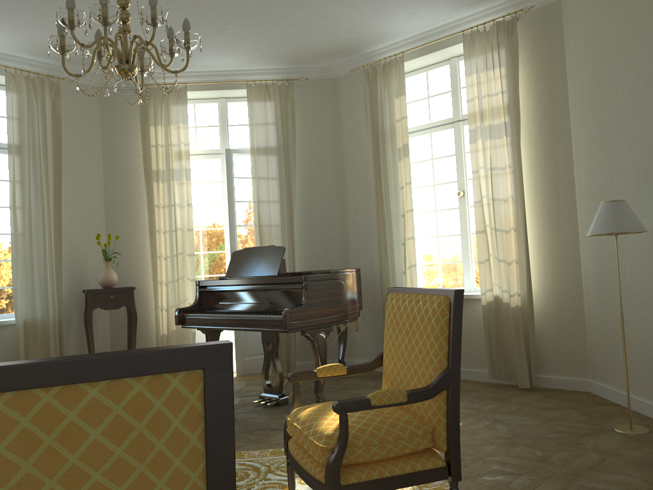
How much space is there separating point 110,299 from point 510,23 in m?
4.91

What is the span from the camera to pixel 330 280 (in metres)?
4.69

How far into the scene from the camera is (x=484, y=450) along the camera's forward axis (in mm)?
3581

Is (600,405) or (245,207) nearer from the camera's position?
(600,405)

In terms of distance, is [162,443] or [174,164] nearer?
[162,443]

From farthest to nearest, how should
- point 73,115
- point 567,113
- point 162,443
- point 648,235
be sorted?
point 73,115 → point 567,113 → point 648,235 → point 162,443

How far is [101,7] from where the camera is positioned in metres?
2.47

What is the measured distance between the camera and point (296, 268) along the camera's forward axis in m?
6.73

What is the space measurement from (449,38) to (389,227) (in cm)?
204

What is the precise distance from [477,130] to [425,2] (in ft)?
4.22

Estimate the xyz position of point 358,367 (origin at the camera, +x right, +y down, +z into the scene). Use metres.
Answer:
(0.16, 0.62, 2.87)

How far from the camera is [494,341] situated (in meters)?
5.37

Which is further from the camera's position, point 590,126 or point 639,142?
point 590,126

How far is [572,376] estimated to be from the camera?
5029mm

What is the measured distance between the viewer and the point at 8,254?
6119 millimetres

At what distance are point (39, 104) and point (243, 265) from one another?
2.95 meters

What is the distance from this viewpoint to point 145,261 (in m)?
6.63

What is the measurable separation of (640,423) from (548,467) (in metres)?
1.16

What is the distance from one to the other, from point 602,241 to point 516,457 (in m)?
2.10

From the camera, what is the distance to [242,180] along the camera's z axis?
6830mm

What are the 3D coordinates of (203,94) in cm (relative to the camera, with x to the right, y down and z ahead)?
(-151, -183, 690)

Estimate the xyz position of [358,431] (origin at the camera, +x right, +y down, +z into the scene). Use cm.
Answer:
(13, 74, 225)

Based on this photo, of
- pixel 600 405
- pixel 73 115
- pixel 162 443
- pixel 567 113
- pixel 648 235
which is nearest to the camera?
pixel 162 443
